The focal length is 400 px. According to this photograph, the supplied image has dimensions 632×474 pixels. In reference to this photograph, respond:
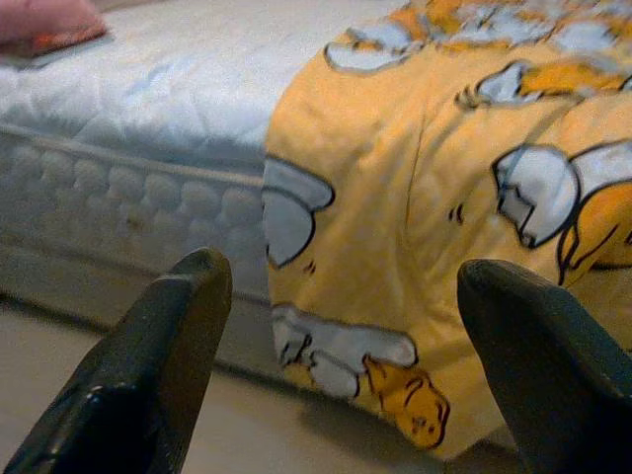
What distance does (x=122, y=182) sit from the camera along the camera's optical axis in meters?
0.581

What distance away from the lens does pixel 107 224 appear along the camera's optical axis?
650 millimetres

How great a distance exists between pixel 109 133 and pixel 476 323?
1.950ft

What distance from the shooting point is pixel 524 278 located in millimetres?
81

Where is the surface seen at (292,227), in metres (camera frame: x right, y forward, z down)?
(-0.027, 0.500, -0.007)

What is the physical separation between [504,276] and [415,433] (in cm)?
50.1

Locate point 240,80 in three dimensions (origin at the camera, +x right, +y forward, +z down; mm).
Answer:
(-107, 577, -220)

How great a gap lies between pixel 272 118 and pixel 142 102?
0.194m

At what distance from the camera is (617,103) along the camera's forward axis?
0.431m

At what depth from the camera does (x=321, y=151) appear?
1.529ft

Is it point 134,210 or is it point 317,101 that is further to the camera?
point 134,210

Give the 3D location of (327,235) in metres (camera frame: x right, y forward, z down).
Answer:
(0.015, 0.481, 0.003)

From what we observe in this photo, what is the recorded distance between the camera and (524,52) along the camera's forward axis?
504mm

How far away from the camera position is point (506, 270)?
0.087m

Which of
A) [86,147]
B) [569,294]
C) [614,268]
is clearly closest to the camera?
[569,294]

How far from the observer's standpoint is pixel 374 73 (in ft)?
1.793

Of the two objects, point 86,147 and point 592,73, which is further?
point 86,147

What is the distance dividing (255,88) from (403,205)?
0.273 m

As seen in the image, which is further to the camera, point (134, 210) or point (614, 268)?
point (134, 210)

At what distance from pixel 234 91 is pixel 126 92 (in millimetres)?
165

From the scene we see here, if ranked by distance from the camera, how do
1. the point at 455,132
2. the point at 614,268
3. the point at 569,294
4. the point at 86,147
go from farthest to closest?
the point at 86,147
the point at 455,132
the point at 614,268
the point at 569,294

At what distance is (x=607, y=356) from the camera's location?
0.061 meters

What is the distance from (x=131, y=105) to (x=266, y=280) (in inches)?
12.12
